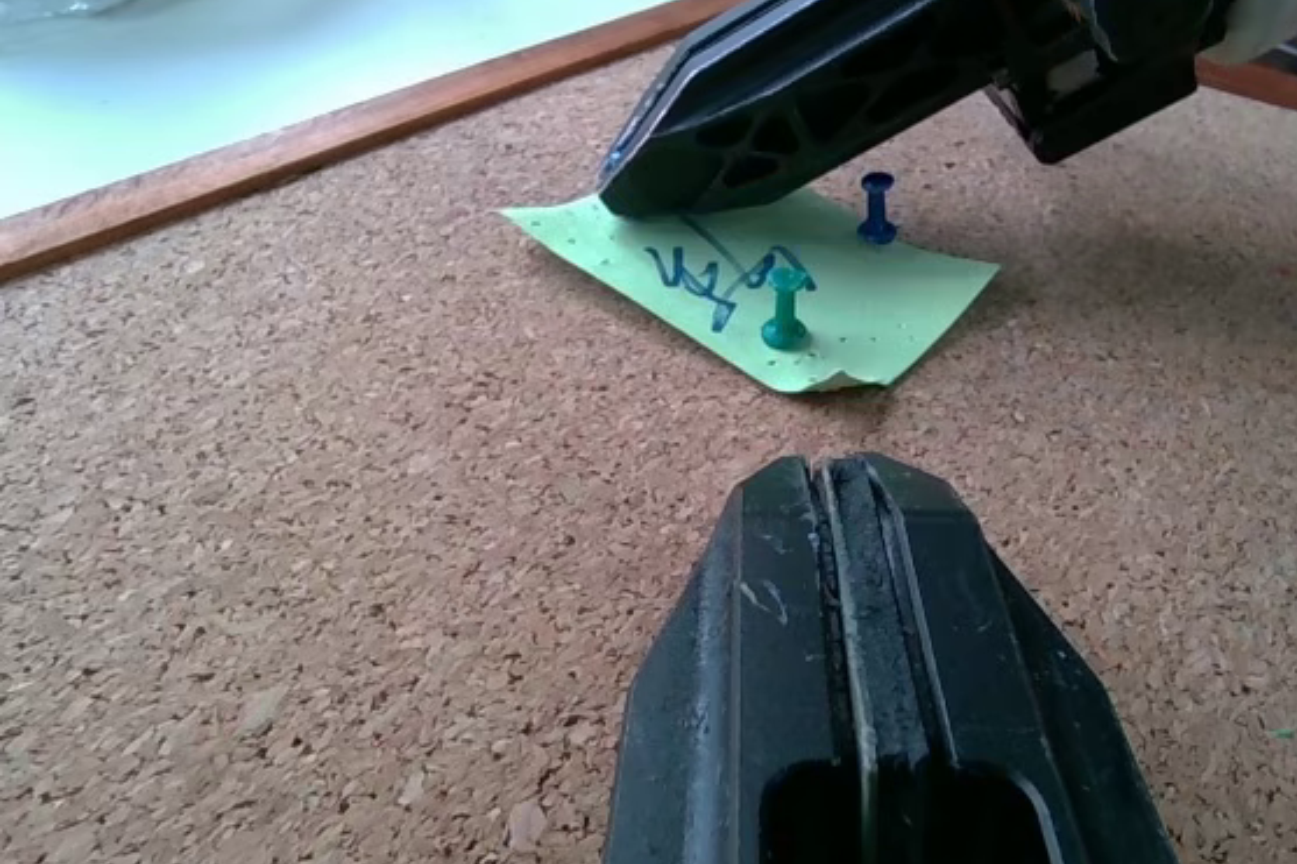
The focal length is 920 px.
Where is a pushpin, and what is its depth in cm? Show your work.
Pixel: (783, 331)
Opposite edges: (784, 266), (784, 350)
Size in the image = 350 - 266 = 84 px
Physical size ≈ 1.4 cm
Distance = focal length · physical size / size in the image = 920 · 1.4 / 84 = 15.3 cm
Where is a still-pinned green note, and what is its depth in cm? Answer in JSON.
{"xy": [876, 306], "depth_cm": 16.0}
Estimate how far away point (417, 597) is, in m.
0.111
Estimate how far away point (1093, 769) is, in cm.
6.1
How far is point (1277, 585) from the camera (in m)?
0.117
